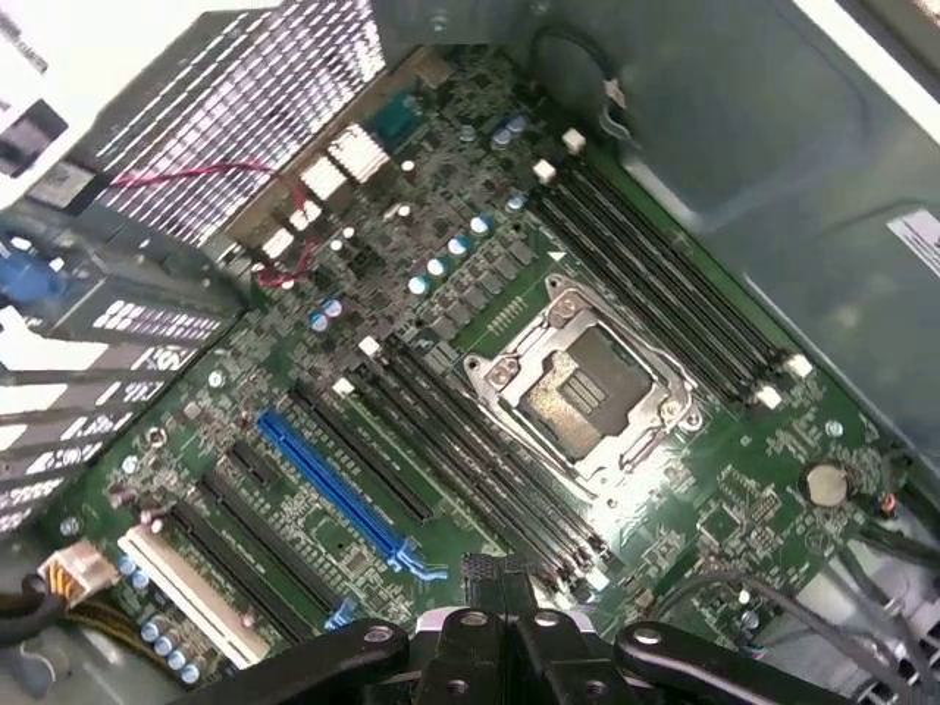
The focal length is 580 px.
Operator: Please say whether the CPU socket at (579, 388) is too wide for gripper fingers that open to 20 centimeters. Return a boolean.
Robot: False
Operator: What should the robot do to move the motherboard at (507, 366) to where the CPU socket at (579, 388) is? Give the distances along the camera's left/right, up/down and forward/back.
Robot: Right by 4 centimeters, down by 1 centimeter, forward by 0 centimeters
